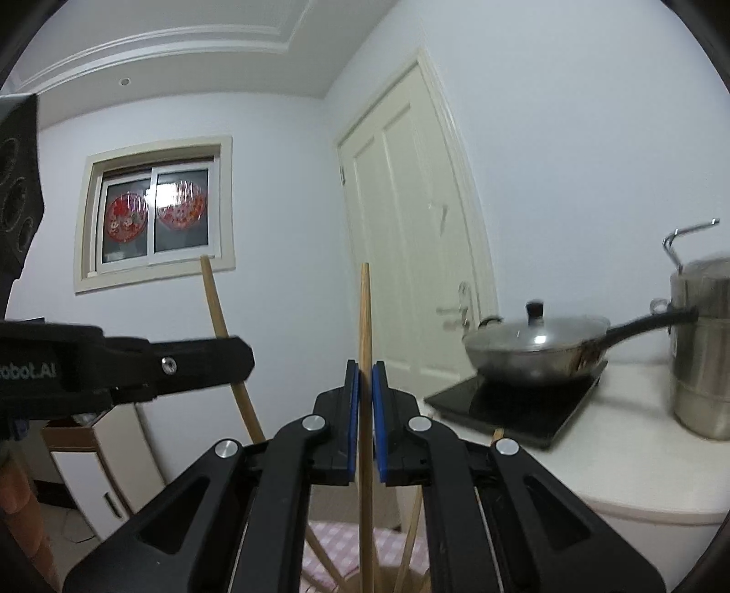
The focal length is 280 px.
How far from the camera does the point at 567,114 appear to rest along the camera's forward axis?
48.6cm

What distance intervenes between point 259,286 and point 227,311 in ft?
0.737

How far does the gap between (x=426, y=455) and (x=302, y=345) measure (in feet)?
5.027

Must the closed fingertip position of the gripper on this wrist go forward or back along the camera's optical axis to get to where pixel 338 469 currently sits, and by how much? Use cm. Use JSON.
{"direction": "back", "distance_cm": 6.5}

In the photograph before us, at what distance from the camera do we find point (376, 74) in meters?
1.167

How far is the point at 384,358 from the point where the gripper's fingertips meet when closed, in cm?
139.3

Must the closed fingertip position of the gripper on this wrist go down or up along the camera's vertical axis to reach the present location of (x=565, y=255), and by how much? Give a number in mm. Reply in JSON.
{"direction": "up", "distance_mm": 147}

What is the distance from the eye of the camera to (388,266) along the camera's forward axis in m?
1.350

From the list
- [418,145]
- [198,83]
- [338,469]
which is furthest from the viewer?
[198,83]

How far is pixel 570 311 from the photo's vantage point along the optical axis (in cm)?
60.6

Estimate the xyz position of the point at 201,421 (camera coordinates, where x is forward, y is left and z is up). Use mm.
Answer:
(1233, 871, -670)

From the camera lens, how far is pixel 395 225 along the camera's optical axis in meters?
1.251

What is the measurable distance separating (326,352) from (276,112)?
1615mm

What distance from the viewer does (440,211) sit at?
0.989 metres

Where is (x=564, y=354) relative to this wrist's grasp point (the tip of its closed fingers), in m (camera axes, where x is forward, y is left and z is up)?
(0.211, -0.300, -0.049)

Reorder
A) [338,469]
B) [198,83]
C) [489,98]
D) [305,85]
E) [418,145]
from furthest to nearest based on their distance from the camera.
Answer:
[305,85] > [198,83] > [418,145] > [489,98] > [338,469]

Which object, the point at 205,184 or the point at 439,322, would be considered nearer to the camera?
the point at 439,322

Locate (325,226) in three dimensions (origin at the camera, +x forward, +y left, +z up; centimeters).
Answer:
(164.6, 22.5, 42.4)

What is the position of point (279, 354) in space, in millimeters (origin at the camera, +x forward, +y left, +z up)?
(1477, 460, -313)

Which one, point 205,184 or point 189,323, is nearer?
point 189,323

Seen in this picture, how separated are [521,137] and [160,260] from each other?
175.1cm

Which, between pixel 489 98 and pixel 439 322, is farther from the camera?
pixel 439 322

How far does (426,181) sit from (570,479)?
1.057 meters

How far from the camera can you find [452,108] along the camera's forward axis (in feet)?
2.724

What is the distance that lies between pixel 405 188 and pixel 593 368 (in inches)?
39.97

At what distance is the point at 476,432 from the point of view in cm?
41.2

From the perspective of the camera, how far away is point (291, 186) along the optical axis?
1.570 m
